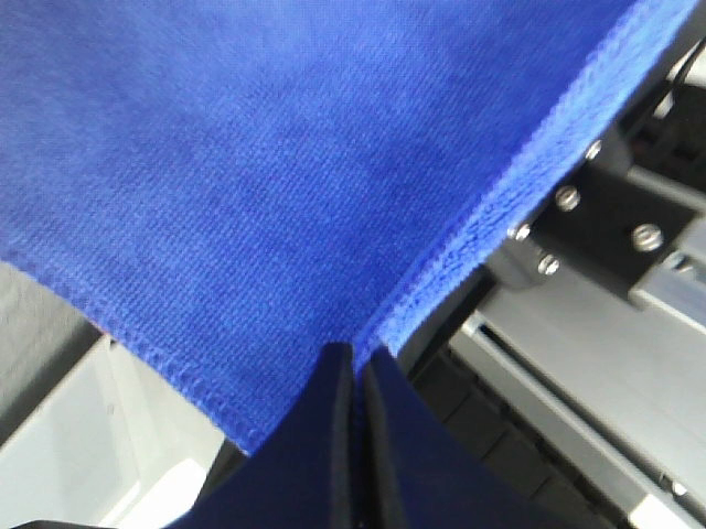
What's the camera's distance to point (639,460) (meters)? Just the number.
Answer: 0.316
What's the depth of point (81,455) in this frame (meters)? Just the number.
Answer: 0.838
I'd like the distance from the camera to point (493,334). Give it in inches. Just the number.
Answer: 15.7
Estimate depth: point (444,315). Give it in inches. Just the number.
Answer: 14.5
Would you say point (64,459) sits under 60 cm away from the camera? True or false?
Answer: False.
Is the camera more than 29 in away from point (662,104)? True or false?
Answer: False.
